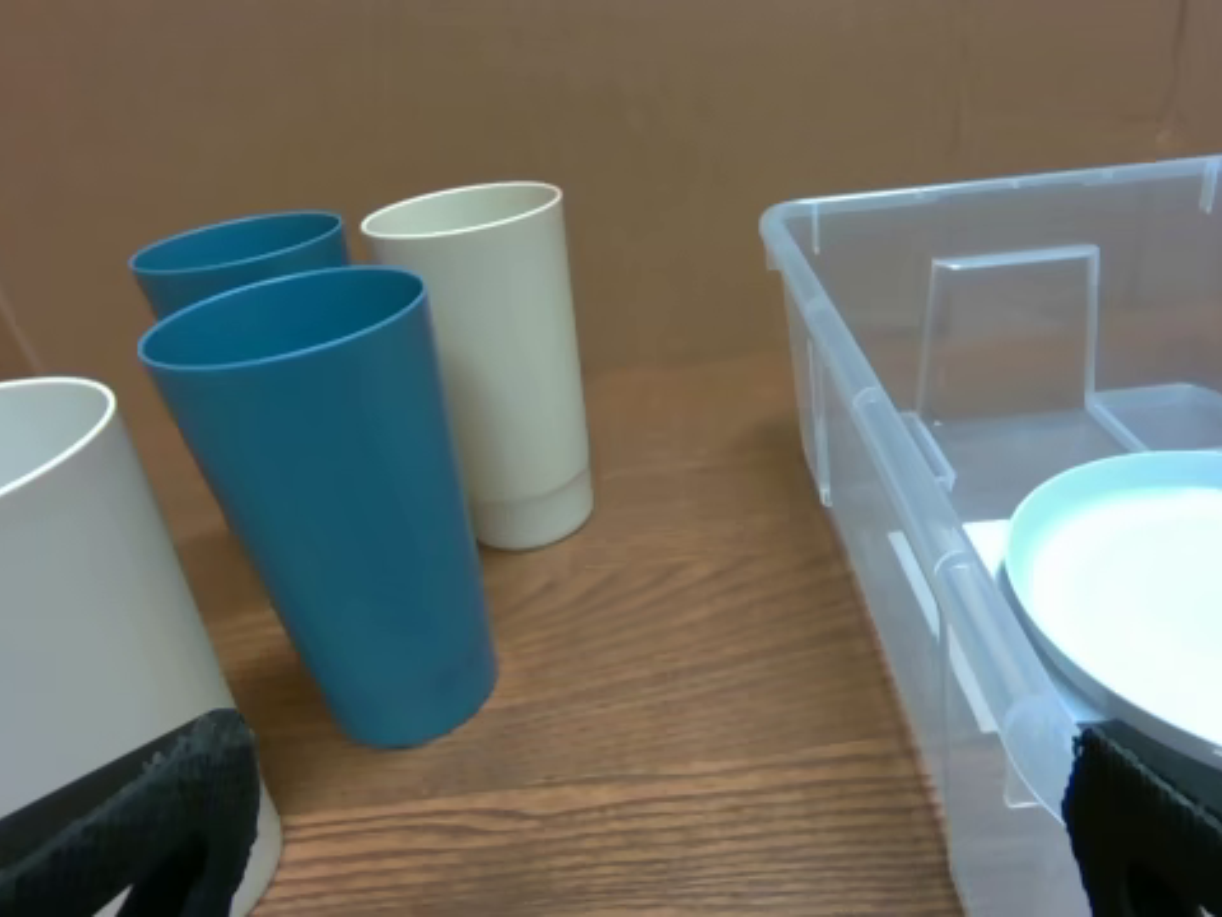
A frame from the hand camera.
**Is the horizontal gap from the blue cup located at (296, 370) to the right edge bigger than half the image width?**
yes

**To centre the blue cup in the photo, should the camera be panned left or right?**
left

